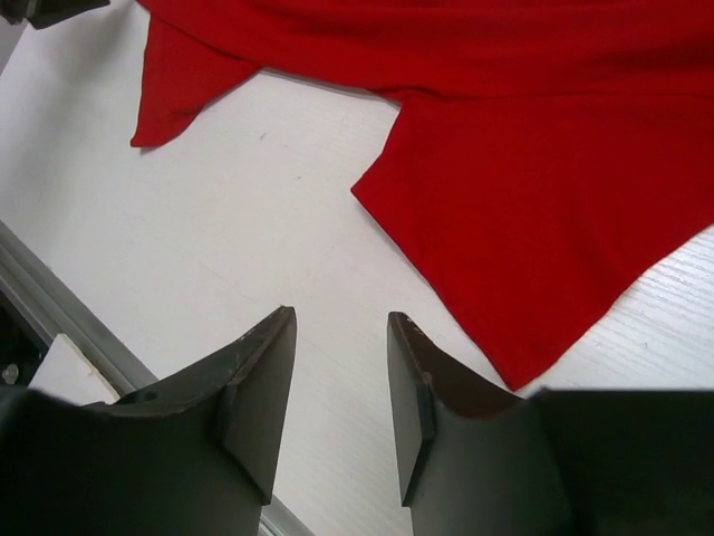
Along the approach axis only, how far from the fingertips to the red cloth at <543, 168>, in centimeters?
12.0 centimeters

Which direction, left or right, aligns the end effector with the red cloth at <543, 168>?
right

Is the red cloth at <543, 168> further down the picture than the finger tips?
no

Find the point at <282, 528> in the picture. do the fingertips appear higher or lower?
higher

